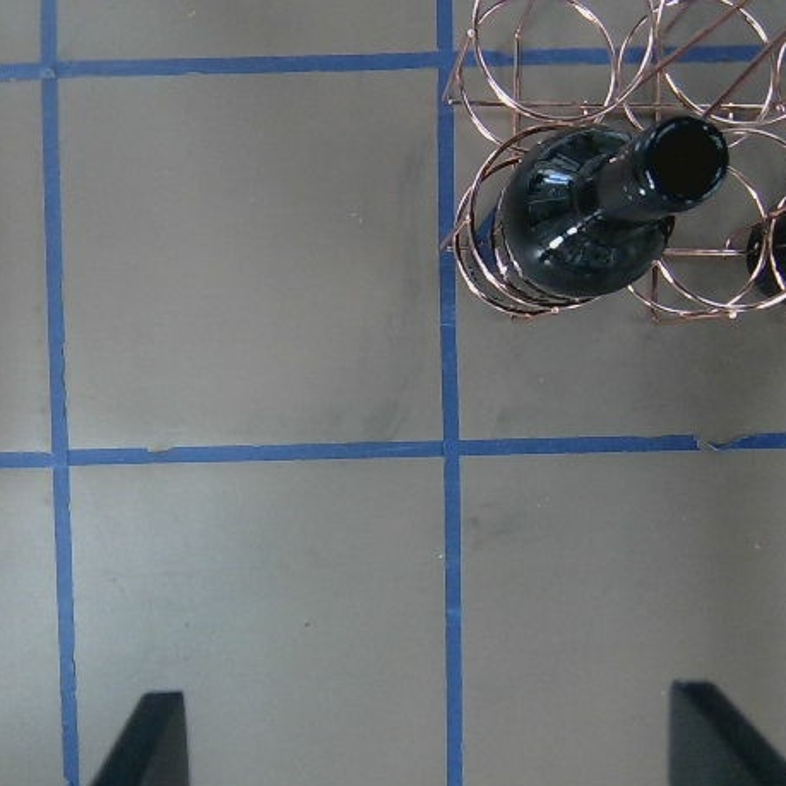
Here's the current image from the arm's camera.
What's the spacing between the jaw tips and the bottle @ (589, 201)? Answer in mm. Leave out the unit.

207

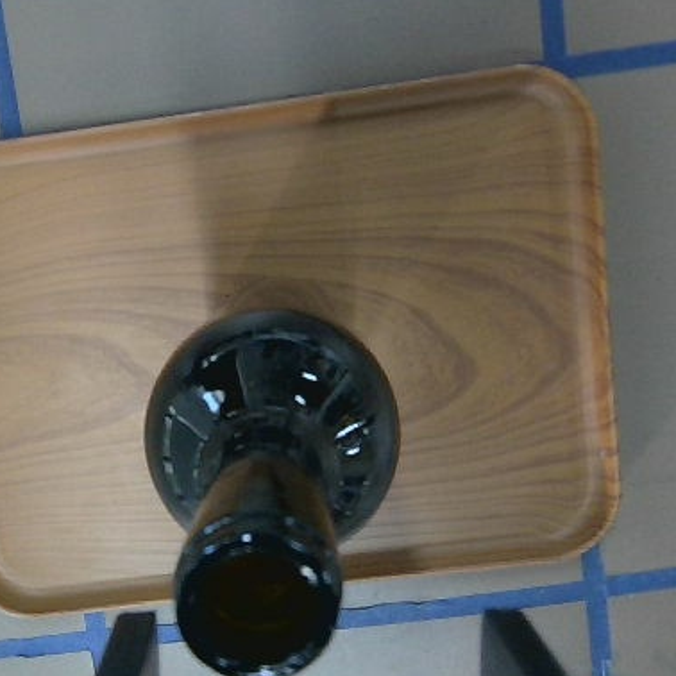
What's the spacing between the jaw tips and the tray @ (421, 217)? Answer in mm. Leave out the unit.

246

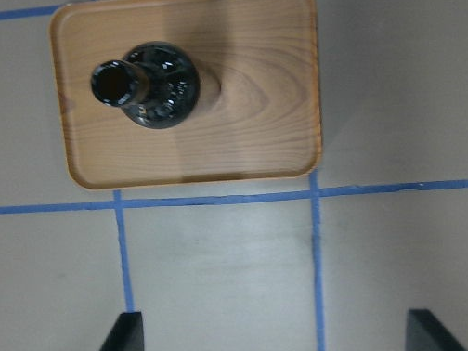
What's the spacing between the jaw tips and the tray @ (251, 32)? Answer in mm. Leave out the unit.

396

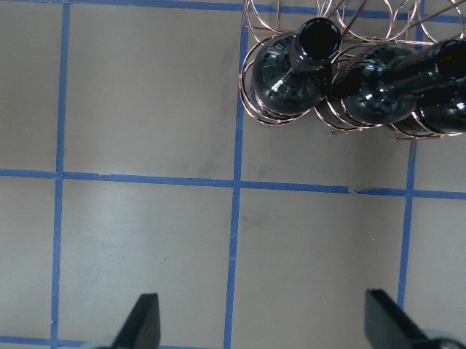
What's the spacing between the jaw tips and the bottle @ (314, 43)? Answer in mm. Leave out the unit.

150

